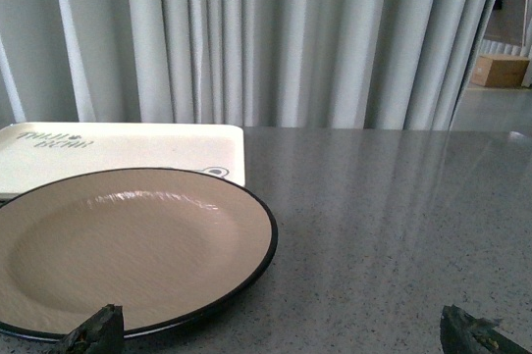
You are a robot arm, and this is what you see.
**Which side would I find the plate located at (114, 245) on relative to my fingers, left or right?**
Left

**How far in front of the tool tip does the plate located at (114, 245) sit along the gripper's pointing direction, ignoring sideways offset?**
19.6 centimeters

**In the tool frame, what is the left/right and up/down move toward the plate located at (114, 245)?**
Left 11.3 centimeters, down 10.3 centimeters

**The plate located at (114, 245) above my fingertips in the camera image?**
Yes

